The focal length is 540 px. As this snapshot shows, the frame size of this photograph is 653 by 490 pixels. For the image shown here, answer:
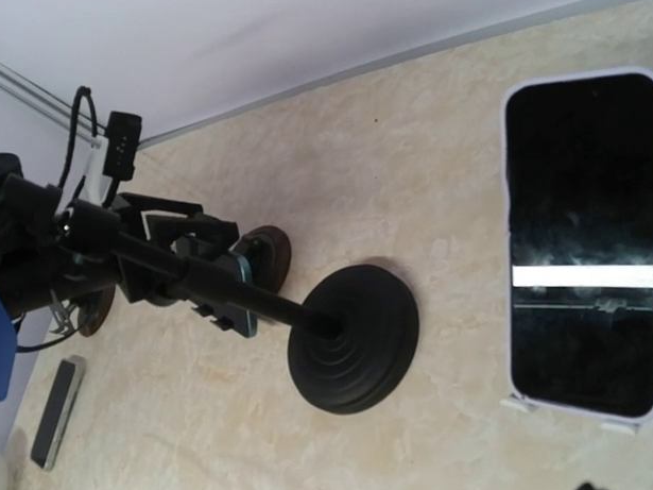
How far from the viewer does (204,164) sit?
697mm

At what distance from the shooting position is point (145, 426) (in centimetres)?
52.9

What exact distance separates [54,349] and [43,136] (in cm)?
37.9

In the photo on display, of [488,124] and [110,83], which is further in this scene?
[110,83]

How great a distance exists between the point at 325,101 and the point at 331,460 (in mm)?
366

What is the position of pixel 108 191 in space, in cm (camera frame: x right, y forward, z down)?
(-17.4, 41.4, -4.3)

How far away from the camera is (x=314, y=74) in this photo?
632 millimetres

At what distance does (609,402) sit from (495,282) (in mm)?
134

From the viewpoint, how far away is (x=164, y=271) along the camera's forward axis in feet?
0.977

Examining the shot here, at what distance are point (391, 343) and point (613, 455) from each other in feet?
0.510

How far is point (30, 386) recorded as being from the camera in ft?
2.595

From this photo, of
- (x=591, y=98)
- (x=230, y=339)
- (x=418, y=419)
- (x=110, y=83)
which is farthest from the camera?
(x=110, y=83)

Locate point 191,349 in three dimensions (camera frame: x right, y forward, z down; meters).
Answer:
(-0.136, 0.534, 0.105)

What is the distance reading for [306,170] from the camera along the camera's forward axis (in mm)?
537

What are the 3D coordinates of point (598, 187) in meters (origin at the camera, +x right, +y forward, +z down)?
(0.113, 0.211, -0.024)

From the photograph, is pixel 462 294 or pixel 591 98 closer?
pixel 591 98

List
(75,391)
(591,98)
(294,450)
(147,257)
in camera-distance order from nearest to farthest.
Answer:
(591,98) → (147,257) → (294,450) → (75,391)

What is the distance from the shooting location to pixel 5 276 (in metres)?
0.368

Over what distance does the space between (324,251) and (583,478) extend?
0.908 feet

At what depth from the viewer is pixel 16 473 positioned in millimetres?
701

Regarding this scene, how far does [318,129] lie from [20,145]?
0.607 metres

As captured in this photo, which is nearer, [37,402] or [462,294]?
[462,294]

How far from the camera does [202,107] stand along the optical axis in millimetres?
780
